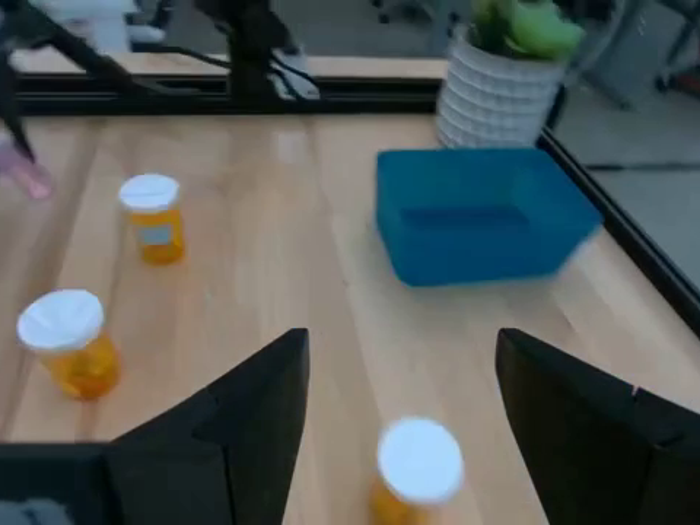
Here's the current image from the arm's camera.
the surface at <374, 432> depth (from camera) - 319 mm
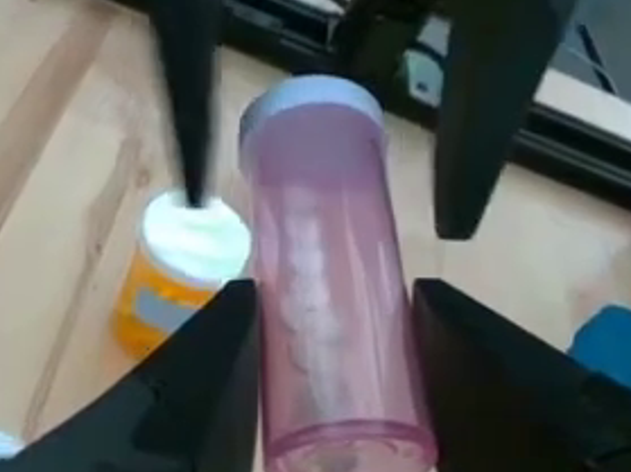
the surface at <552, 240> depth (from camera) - 514 mm
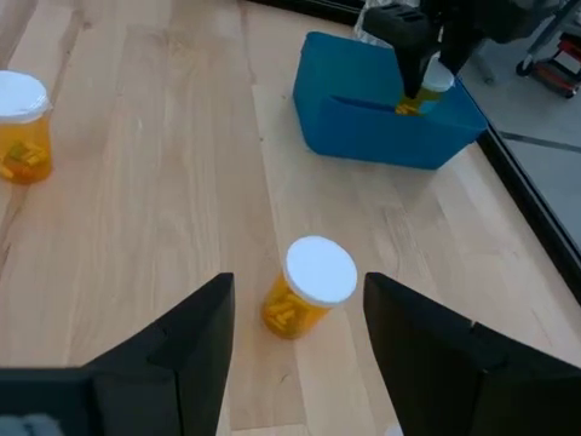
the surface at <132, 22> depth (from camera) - 441 mm
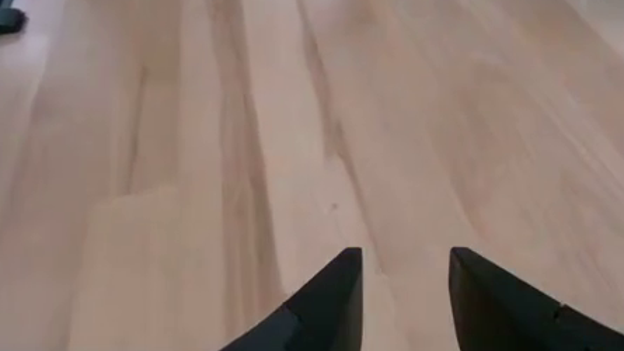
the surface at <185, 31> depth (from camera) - 347 mm
